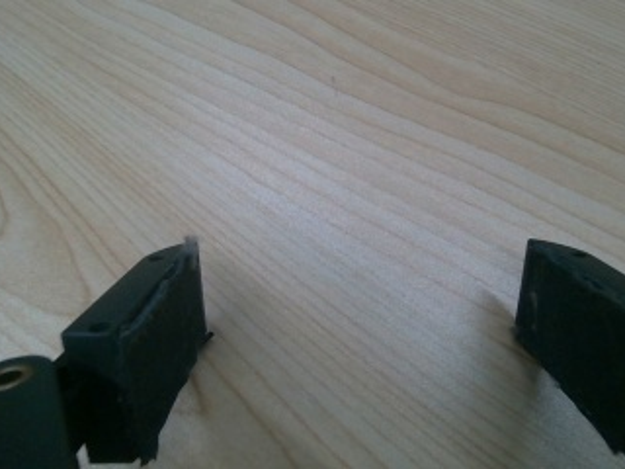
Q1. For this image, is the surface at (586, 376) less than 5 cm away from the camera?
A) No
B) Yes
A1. A

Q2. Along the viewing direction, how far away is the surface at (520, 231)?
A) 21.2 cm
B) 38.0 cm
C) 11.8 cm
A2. C

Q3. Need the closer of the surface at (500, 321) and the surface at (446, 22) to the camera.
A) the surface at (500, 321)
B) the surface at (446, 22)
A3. A

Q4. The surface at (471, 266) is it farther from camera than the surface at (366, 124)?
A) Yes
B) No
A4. B

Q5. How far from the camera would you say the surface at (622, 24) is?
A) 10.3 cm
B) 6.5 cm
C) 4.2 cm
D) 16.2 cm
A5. D

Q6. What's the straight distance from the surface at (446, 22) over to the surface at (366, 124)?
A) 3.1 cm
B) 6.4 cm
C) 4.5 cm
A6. B

